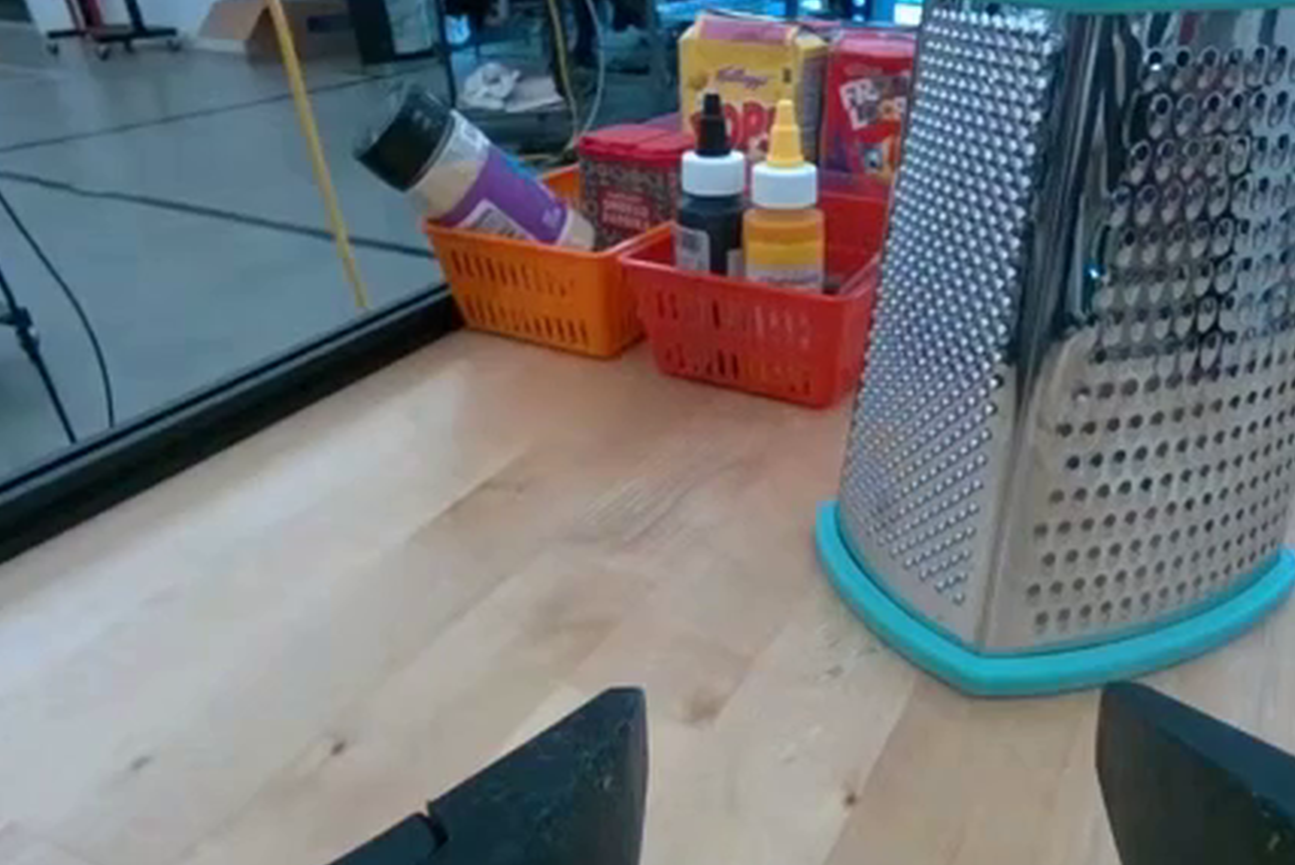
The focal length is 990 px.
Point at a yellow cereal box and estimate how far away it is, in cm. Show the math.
Location: (750, 56)
Endpoints: (682, 81), (821, 94)
Size in pixels = sqrt((821 - 682)^2 + (94 - 81)^2) = 140 px
Physical size ≈ 8.1 cm
Distance = focal length * physical size / size in pixels = 990 * 8.1 / 140 = 57.3 cm
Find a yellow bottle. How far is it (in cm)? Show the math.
Location: (783, 244)
Endpoints: (783, 101), (783, 283)
Size in pixels = 283 - 101 = 182 px
Physical size ≈ 7.4 cm
Distance = focal length * physical size / size in pixels = 990 * 7.4 / 182 = 40.3 cm
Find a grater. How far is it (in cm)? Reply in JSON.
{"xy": [1141, 128], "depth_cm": 22.1}
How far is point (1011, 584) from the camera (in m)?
0.275
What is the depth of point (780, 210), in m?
0.412
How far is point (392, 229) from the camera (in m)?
3.287
